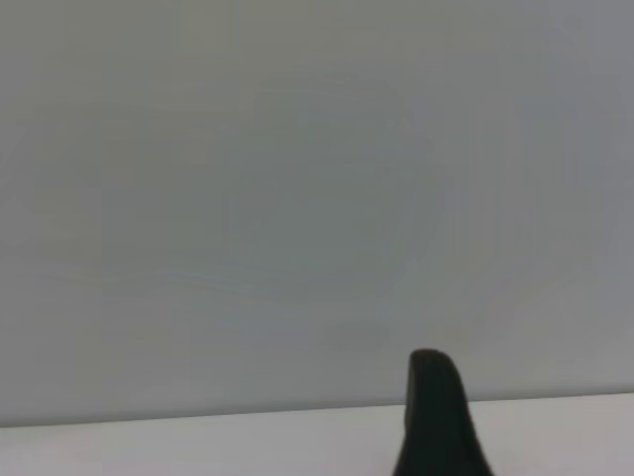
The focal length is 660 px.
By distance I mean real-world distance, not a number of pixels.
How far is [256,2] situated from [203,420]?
19.43 inches

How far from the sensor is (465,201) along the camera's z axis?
774 mm

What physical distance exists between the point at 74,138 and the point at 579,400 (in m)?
0.79

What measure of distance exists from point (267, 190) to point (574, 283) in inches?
17.11

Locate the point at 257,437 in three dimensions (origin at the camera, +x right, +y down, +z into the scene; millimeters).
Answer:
(-72, 246, 806)

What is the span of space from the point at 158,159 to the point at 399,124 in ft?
0.85

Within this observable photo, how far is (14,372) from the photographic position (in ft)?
2.45

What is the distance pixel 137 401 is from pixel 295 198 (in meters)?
0.32

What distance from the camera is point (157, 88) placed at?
64.8 cm

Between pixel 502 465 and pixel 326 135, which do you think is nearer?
pixel 326 135

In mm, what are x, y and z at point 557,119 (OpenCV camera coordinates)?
(272, -134, 752)

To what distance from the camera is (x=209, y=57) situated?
0.64 metres

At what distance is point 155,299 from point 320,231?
8.02 inches

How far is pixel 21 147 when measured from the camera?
0.65 meters

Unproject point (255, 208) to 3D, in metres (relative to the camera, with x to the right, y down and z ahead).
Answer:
(-0.067, -0.033, 0.722)

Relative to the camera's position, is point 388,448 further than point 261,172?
Yes

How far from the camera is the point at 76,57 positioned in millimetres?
622

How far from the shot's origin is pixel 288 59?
660 mm

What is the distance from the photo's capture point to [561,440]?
0.91 m

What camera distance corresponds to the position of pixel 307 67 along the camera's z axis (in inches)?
26.26

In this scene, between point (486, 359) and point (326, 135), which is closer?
point (326, 135)
